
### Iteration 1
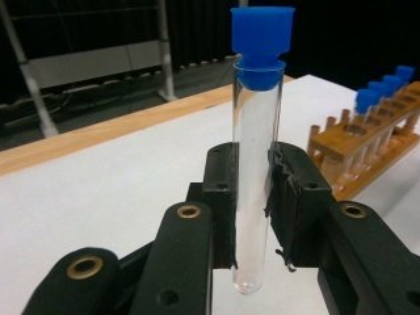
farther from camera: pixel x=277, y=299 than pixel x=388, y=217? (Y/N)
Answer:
N

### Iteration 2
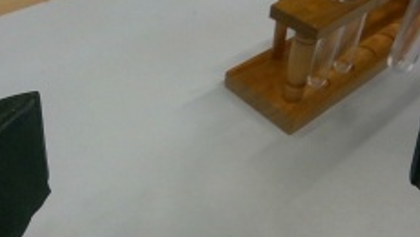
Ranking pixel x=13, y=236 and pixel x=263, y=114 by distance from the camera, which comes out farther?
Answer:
pixel x=263, y=114
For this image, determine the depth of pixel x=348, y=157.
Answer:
266 millimetres
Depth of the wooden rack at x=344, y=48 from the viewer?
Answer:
287 millimetres
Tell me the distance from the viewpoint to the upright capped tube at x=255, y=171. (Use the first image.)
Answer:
79 millimetres
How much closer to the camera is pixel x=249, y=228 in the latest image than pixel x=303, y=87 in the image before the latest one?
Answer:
346 millimetres
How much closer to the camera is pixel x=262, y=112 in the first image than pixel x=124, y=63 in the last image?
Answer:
258 millimetres
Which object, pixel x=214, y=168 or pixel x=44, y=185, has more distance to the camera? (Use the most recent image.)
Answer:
pixel x=214, y=168
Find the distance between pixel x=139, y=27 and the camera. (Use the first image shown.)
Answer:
1874 millimetres
